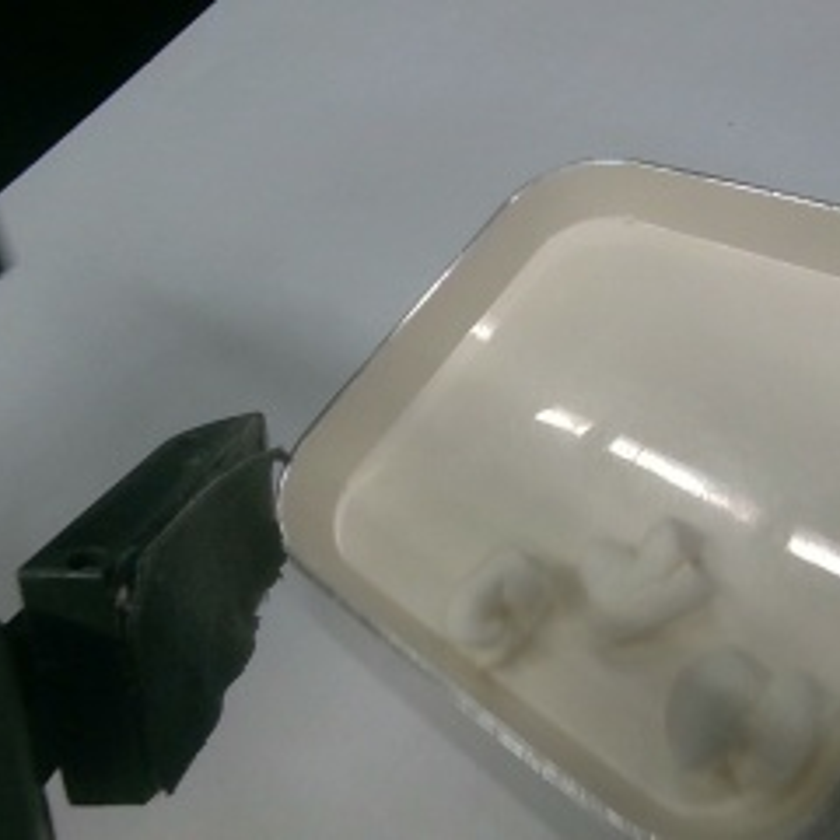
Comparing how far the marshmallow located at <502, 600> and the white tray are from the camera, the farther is the white tray.
